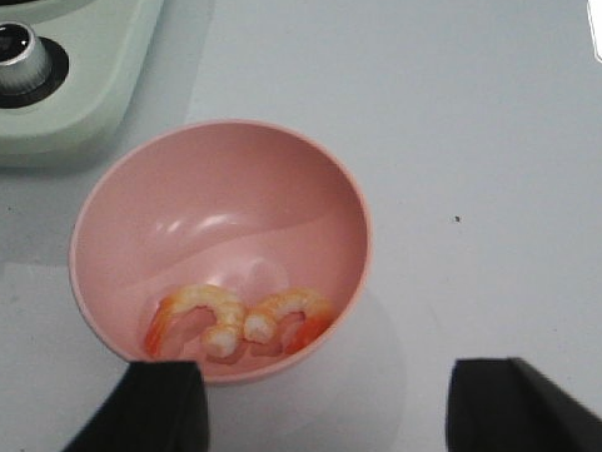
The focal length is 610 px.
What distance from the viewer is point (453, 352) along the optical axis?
302mm

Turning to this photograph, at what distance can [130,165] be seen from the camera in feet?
0.98

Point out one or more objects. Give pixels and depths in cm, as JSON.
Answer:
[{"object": "pink bowl", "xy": [223, 236], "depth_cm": 33.4}]

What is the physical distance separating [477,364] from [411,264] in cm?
22.6

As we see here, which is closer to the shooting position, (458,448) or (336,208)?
(458,448)

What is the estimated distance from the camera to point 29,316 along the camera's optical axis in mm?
320

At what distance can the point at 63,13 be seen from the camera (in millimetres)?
349

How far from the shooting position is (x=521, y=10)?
436mm

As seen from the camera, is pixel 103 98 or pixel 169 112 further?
pixel 169 112

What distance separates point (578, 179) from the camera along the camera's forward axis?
1.174ft

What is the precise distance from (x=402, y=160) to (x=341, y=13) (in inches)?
5.33

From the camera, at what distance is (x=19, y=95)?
0.32 meters

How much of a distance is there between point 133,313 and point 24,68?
0.434 feet

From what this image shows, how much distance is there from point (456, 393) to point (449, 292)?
222 mm

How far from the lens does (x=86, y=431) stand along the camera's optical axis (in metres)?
0.09

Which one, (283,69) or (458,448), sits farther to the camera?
(283,69)

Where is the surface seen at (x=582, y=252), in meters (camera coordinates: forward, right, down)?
(0.332, 0.154, 0.014)

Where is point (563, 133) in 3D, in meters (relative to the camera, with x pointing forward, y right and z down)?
(0.377, 0.162, -0.057)
